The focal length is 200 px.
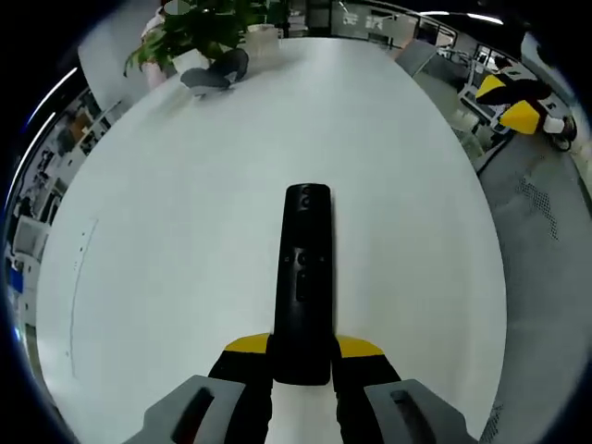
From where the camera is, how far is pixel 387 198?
169 millimetres

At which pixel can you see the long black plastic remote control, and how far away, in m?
(305, 277), 0.116 m

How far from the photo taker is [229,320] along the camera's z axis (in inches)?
5.03

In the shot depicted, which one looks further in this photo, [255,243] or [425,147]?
[425,147]

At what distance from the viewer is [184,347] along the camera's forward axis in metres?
0.117

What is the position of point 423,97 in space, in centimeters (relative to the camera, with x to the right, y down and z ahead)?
(25.8, -31.0, 28.8)

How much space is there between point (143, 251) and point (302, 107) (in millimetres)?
277

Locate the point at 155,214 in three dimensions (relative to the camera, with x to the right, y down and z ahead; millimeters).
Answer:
(-169, -27, 171)

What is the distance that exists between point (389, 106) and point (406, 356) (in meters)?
0.342

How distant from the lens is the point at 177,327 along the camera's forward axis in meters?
0.123

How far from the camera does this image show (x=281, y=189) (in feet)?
0.574

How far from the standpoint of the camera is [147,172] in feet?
0.668

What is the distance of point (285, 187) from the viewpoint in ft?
0.576

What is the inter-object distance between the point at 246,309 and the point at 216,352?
0.143 feet

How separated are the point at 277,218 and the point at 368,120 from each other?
0.194 m

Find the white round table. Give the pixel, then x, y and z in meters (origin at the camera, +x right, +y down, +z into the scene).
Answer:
(166,231), at (-0.140, -0.007, 0.160)

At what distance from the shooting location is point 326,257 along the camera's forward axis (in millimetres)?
125

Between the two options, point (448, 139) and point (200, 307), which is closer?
point (200, 307)
